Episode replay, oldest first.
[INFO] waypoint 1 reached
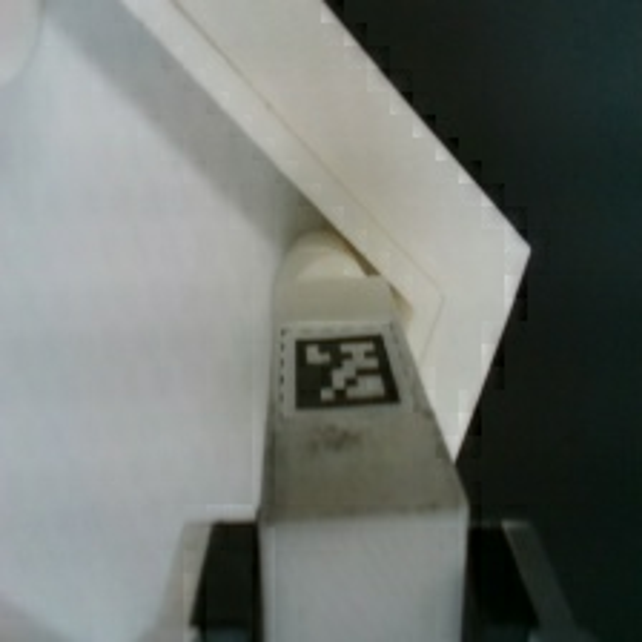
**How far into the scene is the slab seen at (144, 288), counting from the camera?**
6.0 inches.

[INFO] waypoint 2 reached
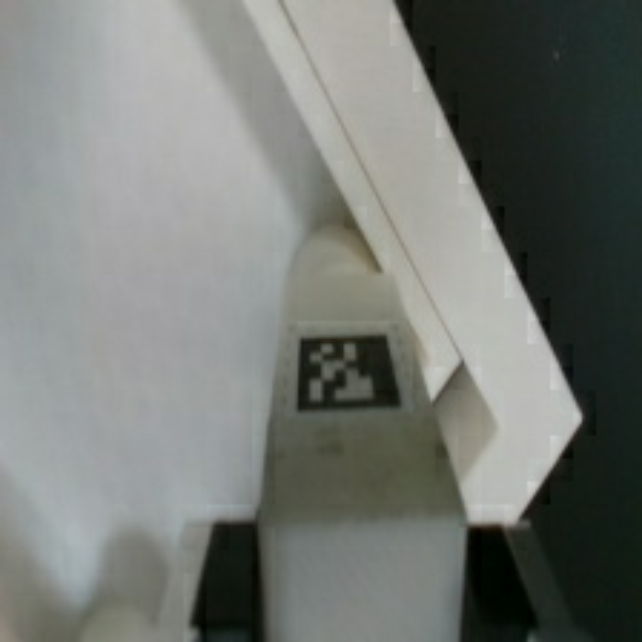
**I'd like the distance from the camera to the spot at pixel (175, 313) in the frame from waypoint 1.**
6.1 inches.

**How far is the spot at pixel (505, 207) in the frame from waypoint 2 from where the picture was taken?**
6.2 inches.

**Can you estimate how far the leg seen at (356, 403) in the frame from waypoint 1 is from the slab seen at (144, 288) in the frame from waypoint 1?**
3.8 inches.

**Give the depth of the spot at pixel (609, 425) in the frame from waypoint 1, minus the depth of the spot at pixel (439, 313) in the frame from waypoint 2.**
2.1 inches.

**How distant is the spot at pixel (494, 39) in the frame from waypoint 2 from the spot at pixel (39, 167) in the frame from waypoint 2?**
5.8 inches.

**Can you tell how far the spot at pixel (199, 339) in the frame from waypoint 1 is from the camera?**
6.2 inches.

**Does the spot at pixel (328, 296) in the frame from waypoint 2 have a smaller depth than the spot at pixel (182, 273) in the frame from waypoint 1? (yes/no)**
Yes.

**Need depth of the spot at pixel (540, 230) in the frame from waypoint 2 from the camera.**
6.3 inches.

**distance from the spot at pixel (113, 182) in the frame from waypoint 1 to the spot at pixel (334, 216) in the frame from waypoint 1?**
2.9 inches.

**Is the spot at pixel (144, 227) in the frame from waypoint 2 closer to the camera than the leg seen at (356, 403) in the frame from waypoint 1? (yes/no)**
No.

